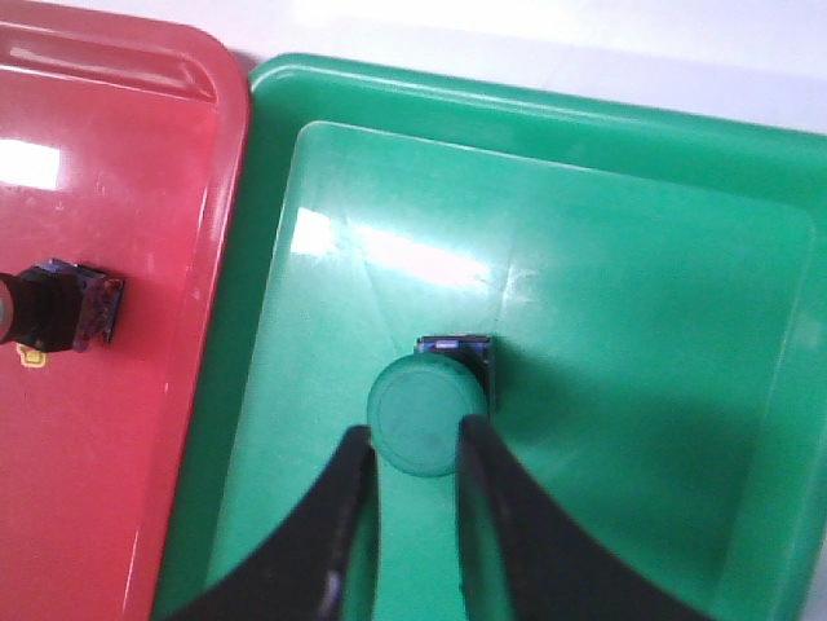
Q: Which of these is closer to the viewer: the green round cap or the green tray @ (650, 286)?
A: green round cap
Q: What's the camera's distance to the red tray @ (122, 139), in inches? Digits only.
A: 11.9
